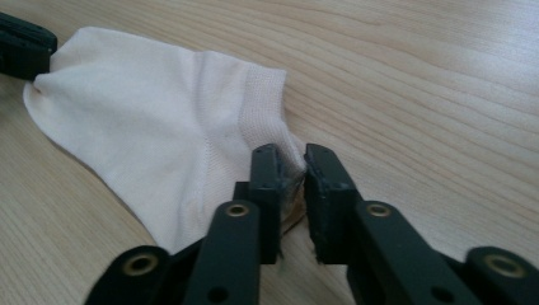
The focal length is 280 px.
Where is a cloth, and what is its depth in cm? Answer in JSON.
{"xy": [162, 111], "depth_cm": 13.5}
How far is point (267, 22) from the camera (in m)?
0.18
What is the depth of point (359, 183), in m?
0.12
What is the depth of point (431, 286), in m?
0.05
